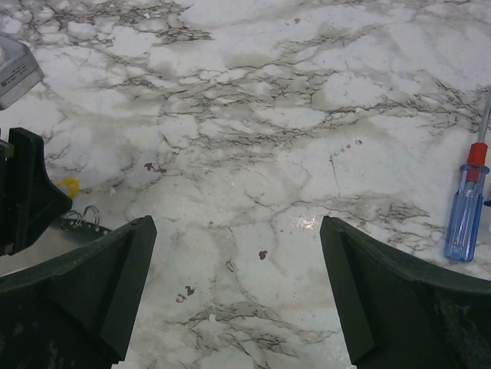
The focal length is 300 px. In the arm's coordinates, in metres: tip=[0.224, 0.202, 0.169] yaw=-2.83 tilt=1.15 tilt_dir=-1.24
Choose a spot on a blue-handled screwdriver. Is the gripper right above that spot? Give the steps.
Blue-handled screwdriver: at (466, 219)
Spot straight below the gripper: (253, 249)
Gap right in the picture ≈ 0.202 m
Gap up in the picture ≈ 0.022 m
Picture right, in the arm's axes = (cos(yaw), sin(yaw)) = (cos(-2.83), sin(-2.83)) = (-0.952, -0.307)
Picture up, in the arm's axes = (-sin(yaw), cos(yaw)) = (0.307, -0.952)
Move = gap right · picture right + gap up · picture up = 0.202 · (-0.952, -0.307) + 0.022 · (0.307, -0.952) = (-0.186, -0.083) m
Target = tip + move = (0.224, 0.202) + (-0.186, -0.083) = (0.038, 0.119) m
Length of the move = √((-0.186)² + (-0.083)²) = 0.204 m
Lined up (within 0.02 m)? 0.204 ≥ 0.02, so no
